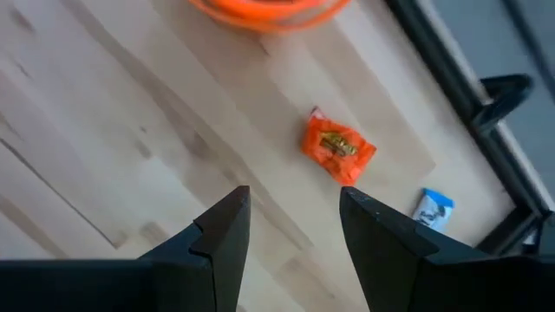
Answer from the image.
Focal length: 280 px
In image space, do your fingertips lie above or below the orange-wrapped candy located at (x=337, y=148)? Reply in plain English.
The fingertips appear below the orange-wrapped candy located at (x=337, y=148) in the picture.
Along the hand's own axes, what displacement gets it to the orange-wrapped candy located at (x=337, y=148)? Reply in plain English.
Move 5.0 centimetres right, 3.6 centimetres down and 16.5 centimetres forward.
